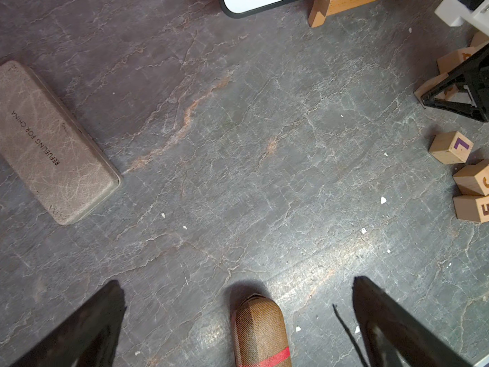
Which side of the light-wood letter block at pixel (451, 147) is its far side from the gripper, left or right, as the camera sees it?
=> right
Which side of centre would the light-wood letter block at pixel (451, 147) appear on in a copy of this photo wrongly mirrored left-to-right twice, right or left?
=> right
